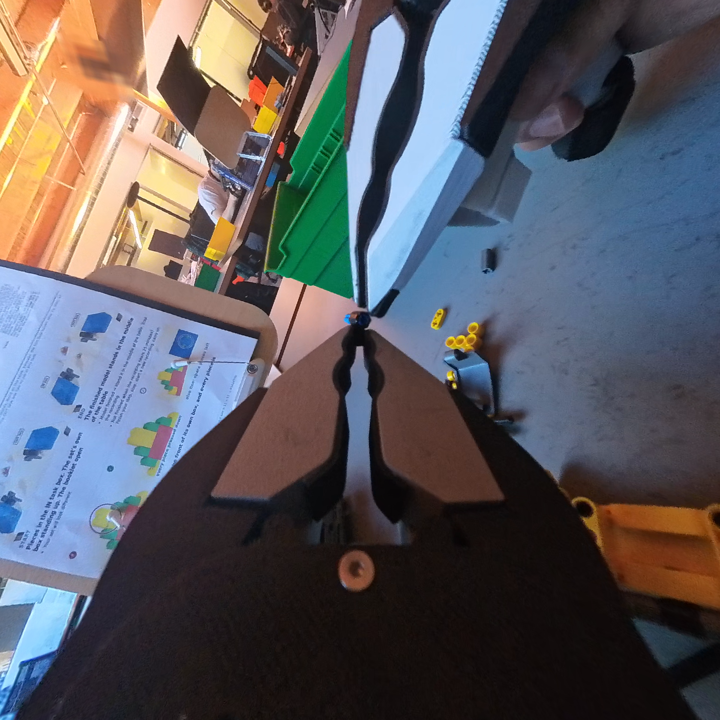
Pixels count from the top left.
Query: In this picture, how far from the camera is the surface at (217, 707)? Use mm.
Result: about 38 millimeters
Query: Determine whether the small black-and-blue pin near (356, 319) or the surface at (650, 60) is closer to the camera.
Result: the small black-and-blue pin near (356, 319)
Query: What depth would a depth sensor at the camera report for the surface at (501, 422)? Use mm.
Result: about 160 millimeters
Query: How far back from the lens is the surface at (382, 365)? Use mm.
Result: about 105 millimeters
Query: distance camera the surface at (173, 428)
Use mm.
Result: about 337 millimeters
